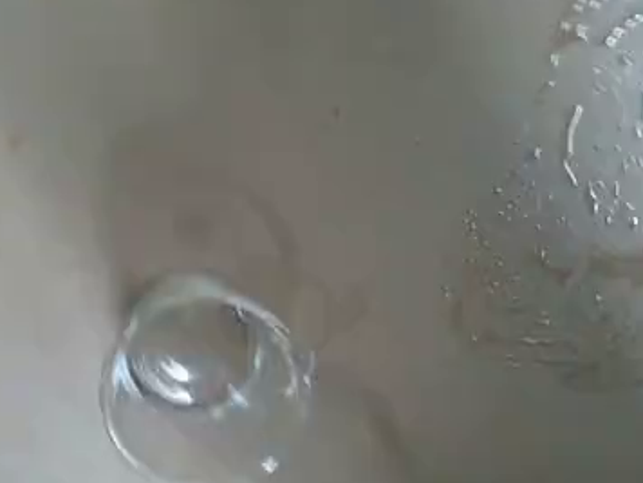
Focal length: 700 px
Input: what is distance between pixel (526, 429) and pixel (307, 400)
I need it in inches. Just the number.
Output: 5.9
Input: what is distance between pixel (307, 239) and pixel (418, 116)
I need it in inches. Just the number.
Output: 4.0
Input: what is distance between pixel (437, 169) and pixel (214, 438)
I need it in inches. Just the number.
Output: 8.6
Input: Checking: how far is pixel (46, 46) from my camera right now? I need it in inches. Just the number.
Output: 15.5
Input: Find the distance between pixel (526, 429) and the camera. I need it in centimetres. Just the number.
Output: 47.3
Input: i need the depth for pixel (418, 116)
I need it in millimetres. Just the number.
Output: 449
